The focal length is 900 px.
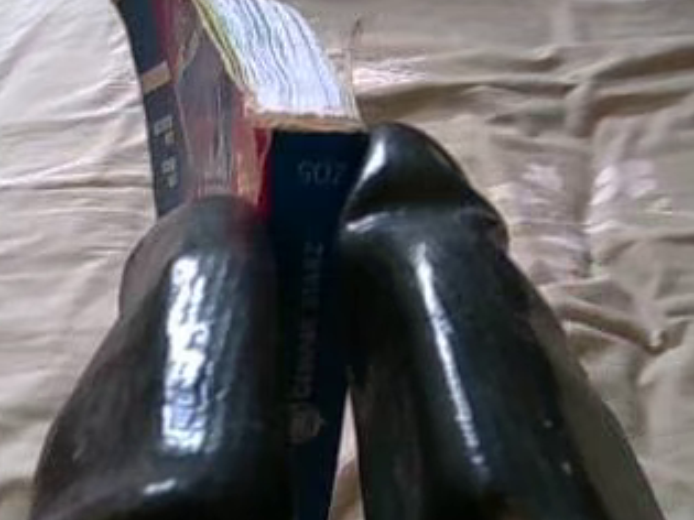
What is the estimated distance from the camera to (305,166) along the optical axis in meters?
0.09

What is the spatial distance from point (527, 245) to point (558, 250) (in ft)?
0.06

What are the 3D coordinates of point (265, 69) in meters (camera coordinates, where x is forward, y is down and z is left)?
(0.102, -0.022, 0.010)

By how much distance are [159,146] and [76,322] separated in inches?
14.08

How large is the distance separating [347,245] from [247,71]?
0.03 m

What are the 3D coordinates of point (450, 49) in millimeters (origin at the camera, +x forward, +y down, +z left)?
(689, -162, -77)

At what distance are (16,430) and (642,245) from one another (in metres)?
0.38

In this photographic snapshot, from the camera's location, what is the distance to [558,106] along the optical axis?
637mm

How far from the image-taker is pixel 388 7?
0.74 m

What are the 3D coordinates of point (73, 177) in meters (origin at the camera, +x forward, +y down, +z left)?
(0.607, -0.058, 0.195)

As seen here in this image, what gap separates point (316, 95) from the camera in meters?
0.10

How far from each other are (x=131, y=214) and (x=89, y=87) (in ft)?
0.51

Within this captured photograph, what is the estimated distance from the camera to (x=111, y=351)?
7.1 centimetres

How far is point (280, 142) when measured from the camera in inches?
3.44

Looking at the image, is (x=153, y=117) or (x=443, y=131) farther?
(x=443, y=131)

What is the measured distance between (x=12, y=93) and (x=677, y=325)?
514mm

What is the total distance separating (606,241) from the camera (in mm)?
554

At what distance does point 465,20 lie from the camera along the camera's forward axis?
0.71m

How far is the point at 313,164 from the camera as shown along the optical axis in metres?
0.09
